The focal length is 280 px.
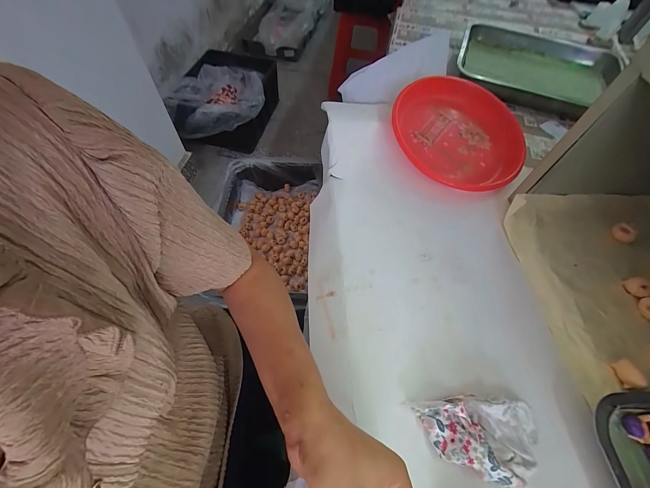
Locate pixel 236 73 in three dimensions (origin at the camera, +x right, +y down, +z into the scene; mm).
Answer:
(-567, -1092, 1799)

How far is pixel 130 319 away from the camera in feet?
0.604

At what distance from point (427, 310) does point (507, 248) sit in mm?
161

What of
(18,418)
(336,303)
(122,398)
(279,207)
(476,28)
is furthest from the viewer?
(279,207)

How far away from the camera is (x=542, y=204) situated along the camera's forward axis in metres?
0.427

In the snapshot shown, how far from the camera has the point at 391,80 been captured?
0.534 m

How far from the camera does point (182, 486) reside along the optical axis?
0.871 ft

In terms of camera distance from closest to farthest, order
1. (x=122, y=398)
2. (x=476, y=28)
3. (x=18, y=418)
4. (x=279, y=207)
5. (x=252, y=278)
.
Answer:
1. (x=18, y=418)
2. (x=122, y=398)
3. (x=252, y=278)
4. (x=476, y=28)
5. (x=279, y=207)

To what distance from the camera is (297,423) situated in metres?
0.223

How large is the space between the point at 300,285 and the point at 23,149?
75.6cm

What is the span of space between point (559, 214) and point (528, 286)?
0.137 metres

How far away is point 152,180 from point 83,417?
0.147 m

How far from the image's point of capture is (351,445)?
0.687ft

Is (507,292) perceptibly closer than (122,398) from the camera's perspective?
No

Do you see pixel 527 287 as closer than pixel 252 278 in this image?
No

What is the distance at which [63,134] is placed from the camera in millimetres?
146

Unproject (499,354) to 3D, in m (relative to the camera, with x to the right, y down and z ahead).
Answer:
(0.211, 0.134, 0.340)

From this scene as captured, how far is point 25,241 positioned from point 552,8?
1304 millimetres

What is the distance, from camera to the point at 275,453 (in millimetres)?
442

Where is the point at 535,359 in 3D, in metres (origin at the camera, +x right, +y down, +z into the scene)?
(0.253, 0.139, 0.338)

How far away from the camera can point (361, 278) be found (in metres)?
0.377

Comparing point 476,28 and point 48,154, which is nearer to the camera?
point 48,154

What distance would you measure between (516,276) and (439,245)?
10.9cm
